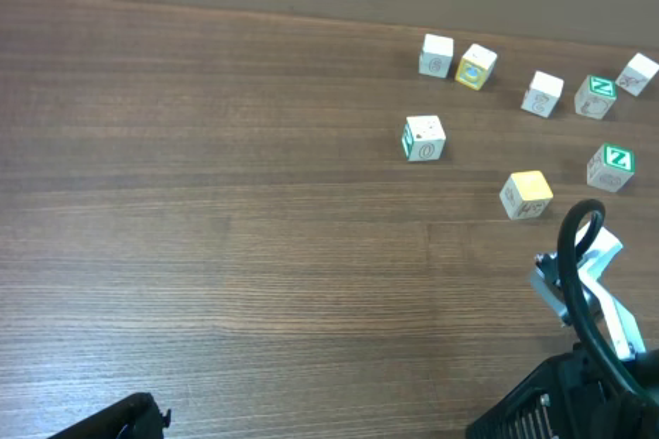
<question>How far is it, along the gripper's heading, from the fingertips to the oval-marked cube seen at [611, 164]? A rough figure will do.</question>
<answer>14 inches from the fingertips.</answer>
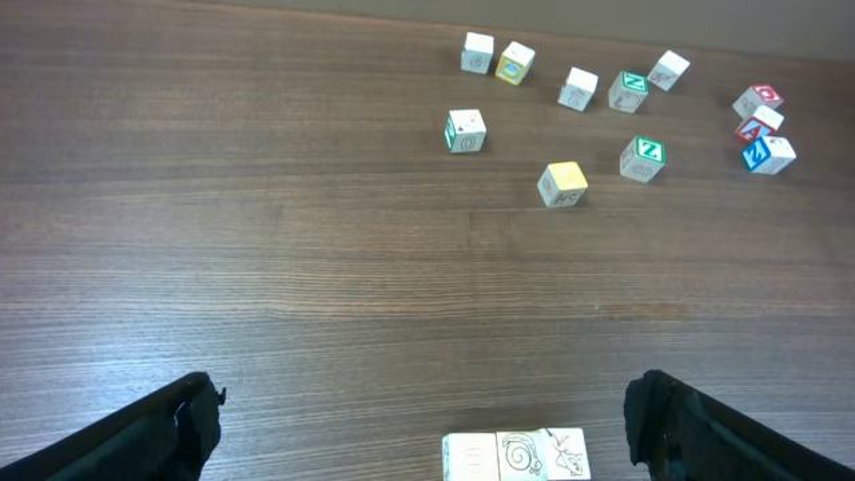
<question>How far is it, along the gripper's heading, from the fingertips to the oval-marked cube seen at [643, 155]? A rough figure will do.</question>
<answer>14 inches from the fingertips.</answer>
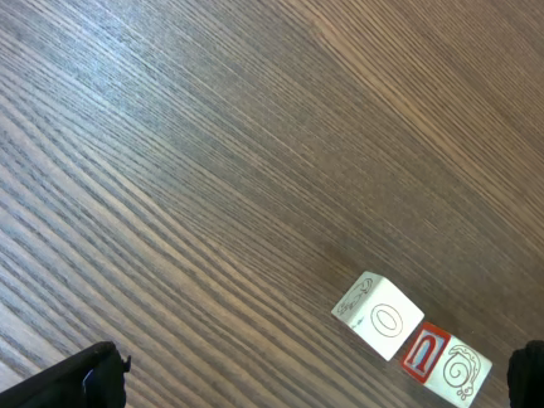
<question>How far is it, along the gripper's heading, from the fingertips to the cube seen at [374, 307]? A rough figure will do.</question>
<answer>3 inches from the fingertips.</answer>
